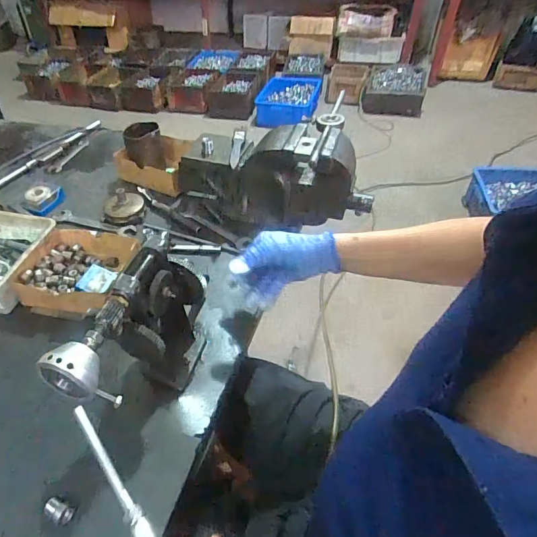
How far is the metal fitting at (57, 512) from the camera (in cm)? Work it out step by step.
Opposite edges: (45, 502), (72, 519)
True size ≈ 3.1 cm
Apparent size = √((72 - 45)² + (519 - 502)²) = 32 px
Focal length ≈ 410 px
Distance = focal length × true size / apparent size = 410 × 3.1 / 32 = 39.7 cm
